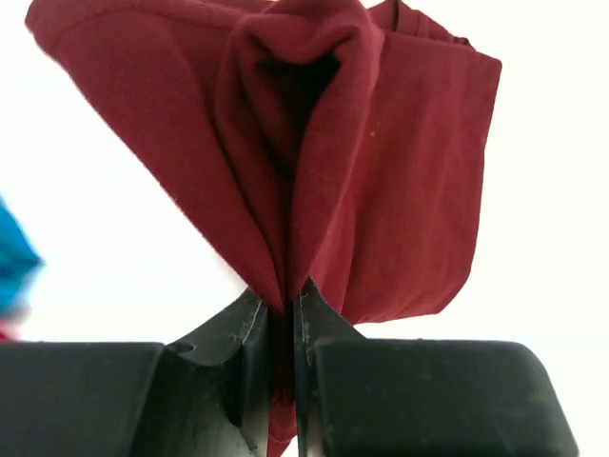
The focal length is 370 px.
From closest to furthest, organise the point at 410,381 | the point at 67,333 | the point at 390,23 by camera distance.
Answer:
the point at 410,381, the point at 390,23, the point at 67,333

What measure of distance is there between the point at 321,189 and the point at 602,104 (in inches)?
13.59

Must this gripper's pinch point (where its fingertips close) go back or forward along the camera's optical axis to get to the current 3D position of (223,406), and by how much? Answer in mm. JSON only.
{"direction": "back", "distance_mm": 86}

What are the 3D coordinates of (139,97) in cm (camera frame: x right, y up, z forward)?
(-5.7, 4.9, 13.1)

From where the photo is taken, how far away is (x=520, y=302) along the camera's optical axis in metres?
0.355

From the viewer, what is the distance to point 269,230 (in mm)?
120

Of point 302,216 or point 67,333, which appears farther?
point 67,333

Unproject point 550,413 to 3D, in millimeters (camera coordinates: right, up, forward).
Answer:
(20, -15, 30)

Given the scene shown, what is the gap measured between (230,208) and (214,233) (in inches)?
0.40

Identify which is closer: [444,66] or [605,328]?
[444,66]

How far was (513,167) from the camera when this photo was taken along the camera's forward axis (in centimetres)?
31.4

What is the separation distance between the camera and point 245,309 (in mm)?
99

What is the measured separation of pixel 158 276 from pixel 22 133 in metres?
0.114

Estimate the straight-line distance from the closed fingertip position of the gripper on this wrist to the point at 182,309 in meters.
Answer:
0.142

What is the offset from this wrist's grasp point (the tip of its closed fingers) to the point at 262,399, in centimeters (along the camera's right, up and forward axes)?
(-0.4, -2.3, -6.1)

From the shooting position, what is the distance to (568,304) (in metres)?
0.376

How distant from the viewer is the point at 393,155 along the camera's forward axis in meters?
0.212

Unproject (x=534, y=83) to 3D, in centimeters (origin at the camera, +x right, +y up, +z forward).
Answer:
(19.1, 12.3, 29.9)

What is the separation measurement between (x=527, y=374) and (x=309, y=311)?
0.068 m

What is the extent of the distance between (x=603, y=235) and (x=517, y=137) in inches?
6.18

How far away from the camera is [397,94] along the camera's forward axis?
0.667 feet

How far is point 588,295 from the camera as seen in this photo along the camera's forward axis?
1.249ft

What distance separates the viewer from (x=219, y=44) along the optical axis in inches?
5.97

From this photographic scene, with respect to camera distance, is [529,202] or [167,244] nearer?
[167,244]

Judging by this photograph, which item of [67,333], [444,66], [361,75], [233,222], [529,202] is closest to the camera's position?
[233,222]

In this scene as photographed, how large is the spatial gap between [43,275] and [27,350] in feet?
0.791

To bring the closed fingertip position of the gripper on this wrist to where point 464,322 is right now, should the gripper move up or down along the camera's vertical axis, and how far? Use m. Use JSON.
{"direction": "down", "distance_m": 0.064}
